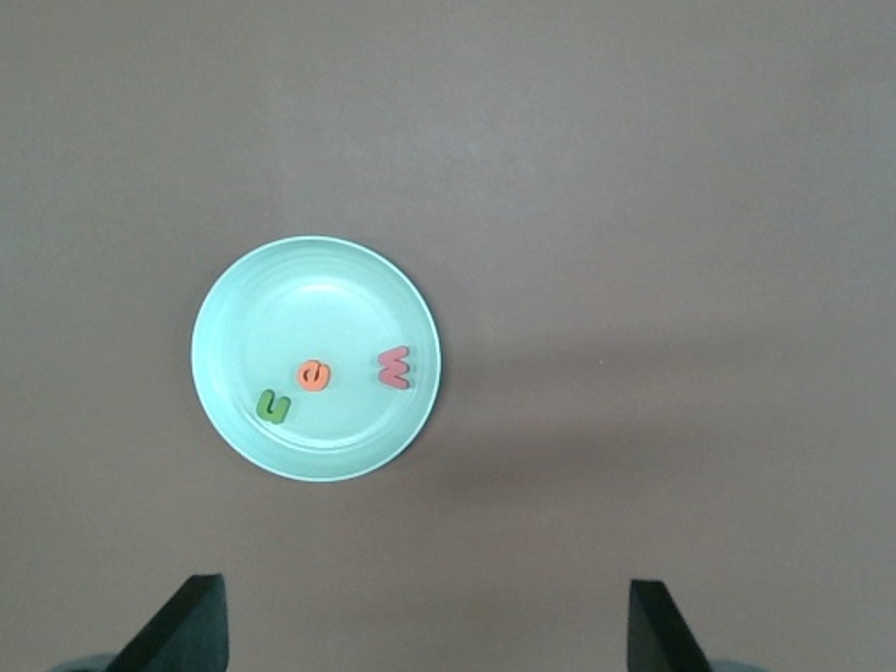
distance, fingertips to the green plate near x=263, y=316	0.44 meters.
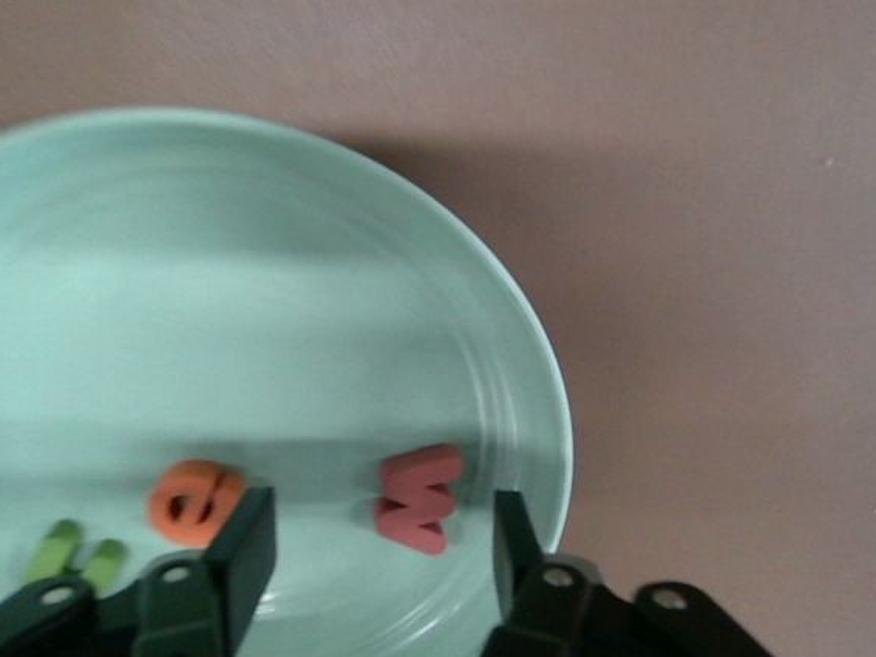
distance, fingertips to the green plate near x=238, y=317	0.07 meters.
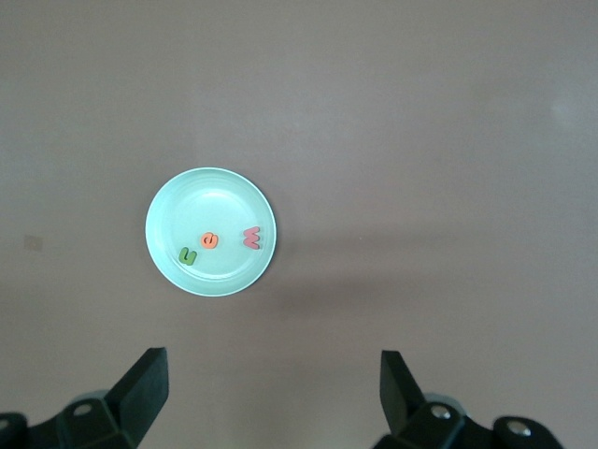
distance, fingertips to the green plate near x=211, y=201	0.43 meters.
